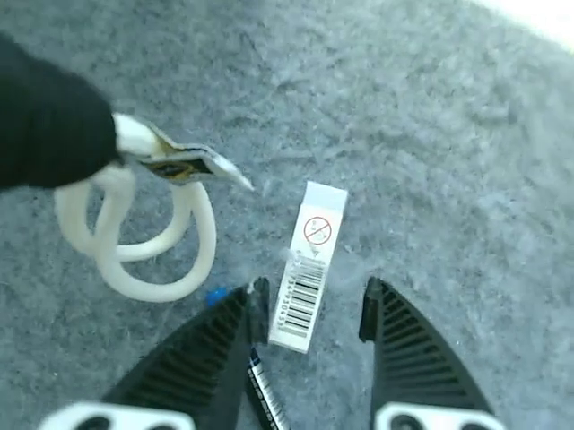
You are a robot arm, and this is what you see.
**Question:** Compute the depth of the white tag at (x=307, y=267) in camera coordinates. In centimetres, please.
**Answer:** Approximately 14.4 cm.

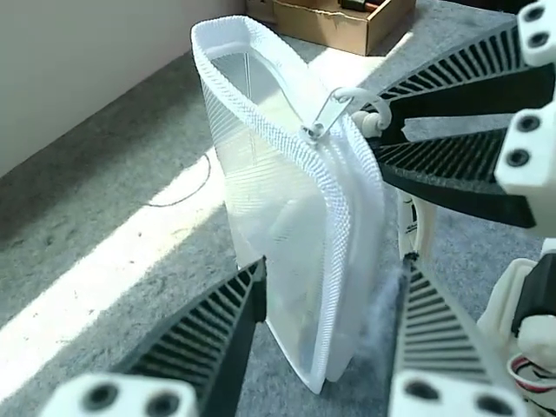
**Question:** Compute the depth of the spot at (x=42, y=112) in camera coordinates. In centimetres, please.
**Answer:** Approximately 46.9 cm.

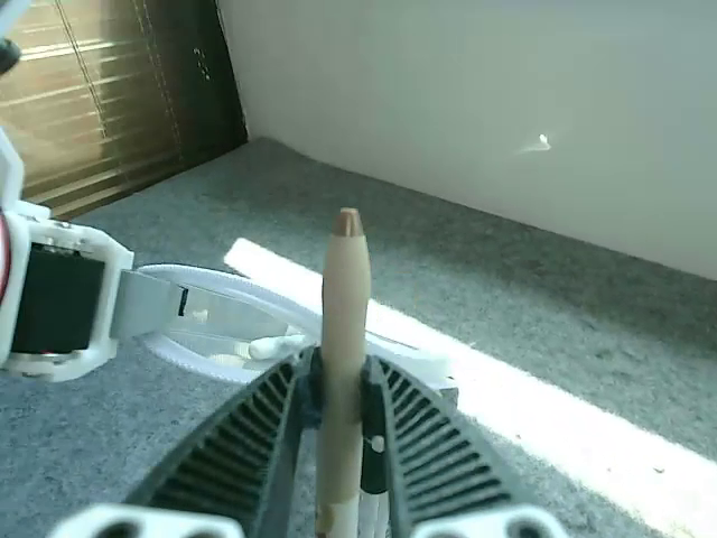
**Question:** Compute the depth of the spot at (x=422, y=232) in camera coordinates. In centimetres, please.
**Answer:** Approximately 53.4 cm.

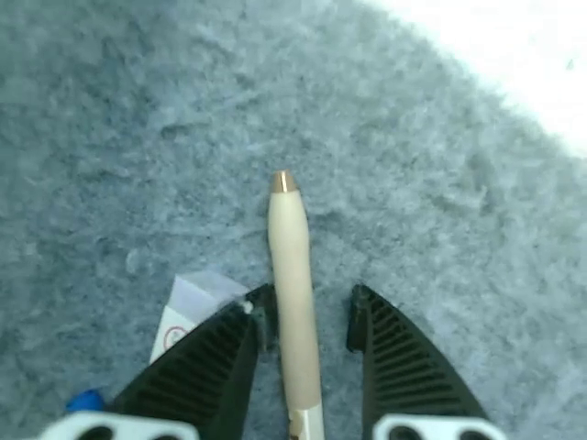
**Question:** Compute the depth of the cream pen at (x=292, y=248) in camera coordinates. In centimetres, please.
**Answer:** Approximately 10.5 cm.

